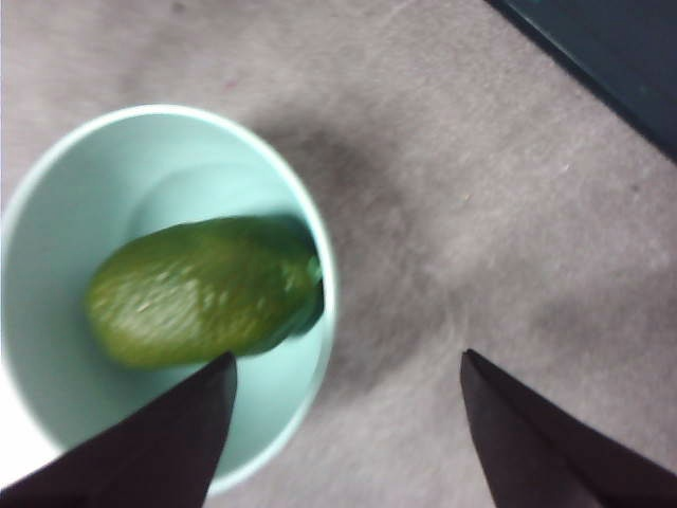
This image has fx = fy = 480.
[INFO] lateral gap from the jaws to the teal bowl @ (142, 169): Left: 3.0 inches.
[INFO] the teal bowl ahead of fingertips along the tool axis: 2.8 inches.
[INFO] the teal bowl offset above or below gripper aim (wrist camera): Up: 1.5 inches.
